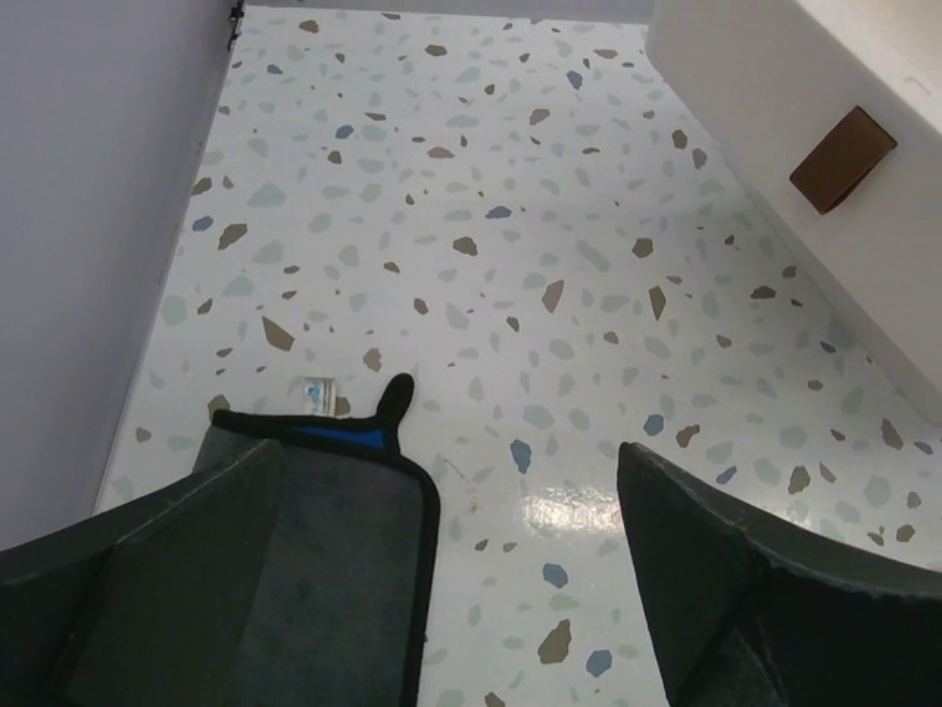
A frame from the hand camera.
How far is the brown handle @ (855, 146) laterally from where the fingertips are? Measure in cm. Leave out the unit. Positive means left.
-14.4
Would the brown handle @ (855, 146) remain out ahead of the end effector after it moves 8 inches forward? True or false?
False.
